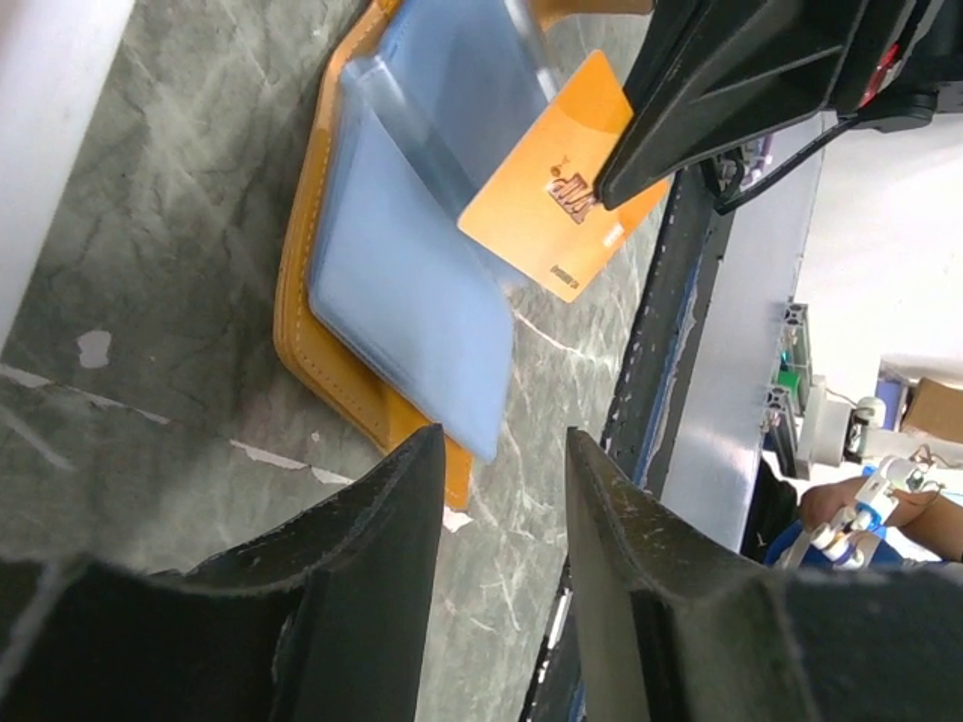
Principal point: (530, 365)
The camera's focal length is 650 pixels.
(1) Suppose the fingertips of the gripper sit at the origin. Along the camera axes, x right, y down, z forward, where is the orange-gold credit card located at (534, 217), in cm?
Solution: (0.7, -5.9, 3.3)
